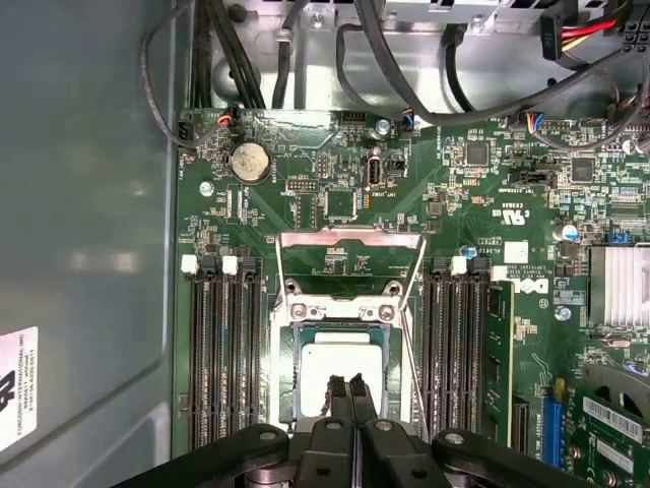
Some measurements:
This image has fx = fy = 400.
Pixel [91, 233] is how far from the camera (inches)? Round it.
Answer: About 6 in
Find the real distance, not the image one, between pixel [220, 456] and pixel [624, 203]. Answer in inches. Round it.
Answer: About 9 in
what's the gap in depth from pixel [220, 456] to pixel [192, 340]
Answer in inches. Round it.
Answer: About 5 in
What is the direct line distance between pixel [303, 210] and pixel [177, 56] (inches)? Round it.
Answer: About 4 in
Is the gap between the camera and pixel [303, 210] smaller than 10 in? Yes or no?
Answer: Yes
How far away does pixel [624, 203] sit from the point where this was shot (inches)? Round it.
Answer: About 9 in
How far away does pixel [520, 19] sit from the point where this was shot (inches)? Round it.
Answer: About 9 in
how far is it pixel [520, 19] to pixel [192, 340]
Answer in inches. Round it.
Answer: About 10 in
